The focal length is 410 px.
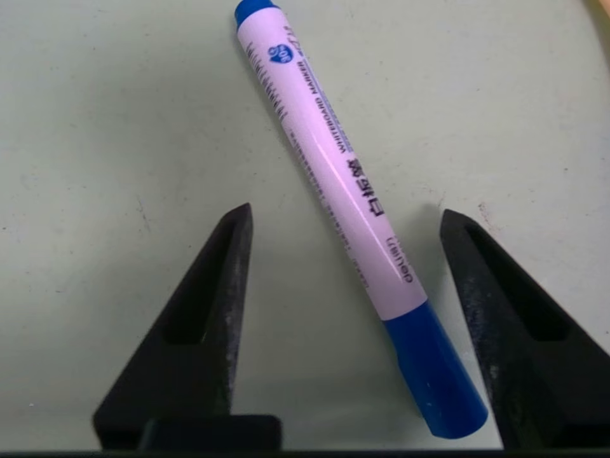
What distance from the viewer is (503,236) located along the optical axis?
130 millimetres

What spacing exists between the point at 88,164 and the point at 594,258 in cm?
17.0

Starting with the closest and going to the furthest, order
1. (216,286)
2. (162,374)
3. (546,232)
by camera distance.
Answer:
1. (162,374)
2. (216,286)
3. (546,232)

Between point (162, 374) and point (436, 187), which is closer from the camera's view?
point (162, 374)

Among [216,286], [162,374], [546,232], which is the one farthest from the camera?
[546,232]

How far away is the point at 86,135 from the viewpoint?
0.141 meters

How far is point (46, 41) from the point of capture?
0.471ft

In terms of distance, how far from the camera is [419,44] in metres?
0.136

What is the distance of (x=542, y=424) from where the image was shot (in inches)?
2.88

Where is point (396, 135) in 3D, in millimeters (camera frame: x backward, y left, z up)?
(-135, -30, 31)

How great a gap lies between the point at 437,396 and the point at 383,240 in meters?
0.048

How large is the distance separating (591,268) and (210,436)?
0.126 meters

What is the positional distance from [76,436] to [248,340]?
0.214 ft

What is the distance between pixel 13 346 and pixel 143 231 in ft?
0.192

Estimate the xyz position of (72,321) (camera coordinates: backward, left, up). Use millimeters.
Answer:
(-137, 77, -31)

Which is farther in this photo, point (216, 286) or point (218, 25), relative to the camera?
point (218, 25)

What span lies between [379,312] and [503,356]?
0.132 feet

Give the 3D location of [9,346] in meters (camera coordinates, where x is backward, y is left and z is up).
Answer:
(-0.138, 0.099, -0.039)

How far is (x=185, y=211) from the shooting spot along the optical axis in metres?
0.137

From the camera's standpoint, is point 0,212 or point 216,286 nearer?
point 216,286

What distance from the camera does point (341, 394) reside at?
13.0 centimetres

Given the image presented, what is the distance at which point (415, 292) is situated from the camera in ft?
0.389

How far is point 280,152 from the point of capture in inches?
5.37
